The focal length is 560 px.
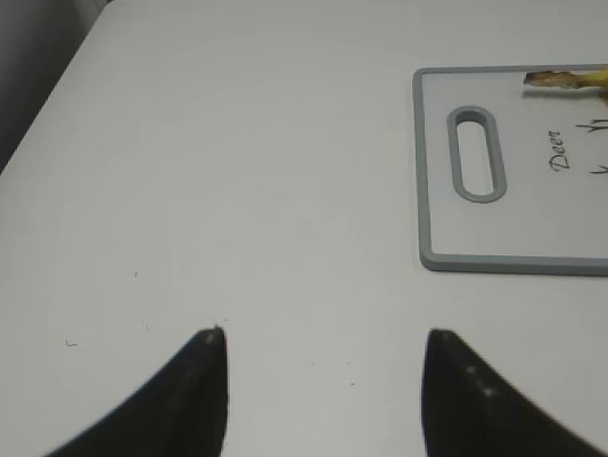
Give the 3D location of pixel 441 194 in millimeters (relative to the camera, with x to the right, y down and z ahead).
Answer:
(107, -27, 433)

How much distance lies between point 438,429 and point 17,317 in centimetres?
38.3

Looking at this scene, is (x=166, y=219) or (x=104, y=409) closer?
(x=104, y=409)

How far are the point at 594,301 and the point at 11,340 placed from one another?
1.306ft

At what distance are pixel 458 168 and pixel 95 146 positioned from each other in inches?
12.81

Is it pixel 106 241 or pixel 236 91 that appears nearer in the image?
pixel 106 241

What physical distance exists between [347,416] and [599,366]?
0.156 m

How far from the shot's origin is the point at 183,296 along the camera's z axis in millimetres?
405

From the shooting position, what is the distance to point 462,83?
1.688ft

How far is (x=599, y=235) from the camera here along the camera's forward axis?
394 mm

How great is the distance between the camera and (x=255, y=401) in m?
0.351

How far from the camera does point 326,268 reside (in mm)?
407

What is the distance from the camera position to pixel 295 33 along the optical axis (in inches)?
23.71

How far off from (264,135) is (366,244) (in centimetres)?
15.4

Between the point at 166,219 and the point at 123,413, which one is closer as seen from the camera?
the point at 123,413

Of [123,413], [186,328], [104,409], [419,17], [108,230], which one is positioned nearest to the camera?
[123,413]

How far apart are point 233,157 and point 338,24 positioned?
21.9 centimetres

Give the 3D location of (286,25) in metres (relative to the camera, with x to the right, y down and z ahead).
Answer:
(-0.019, -0.223, 0.614)

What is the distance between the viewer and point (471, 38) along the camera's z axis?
1.848ft

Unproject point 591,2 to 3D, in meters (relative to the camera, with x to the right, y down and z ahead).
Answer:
(0.299, -0.235, 0.579)

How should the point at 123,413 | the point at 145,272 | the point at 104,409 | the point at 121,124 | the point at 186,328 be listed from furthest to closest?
the point at 121,124
the point at 145,272
the point at 186,328
the point at 104,409
the point at 123,413

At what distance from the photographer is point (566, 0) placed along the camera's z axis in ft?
1.925

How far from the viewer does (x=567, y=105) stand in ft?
1.579
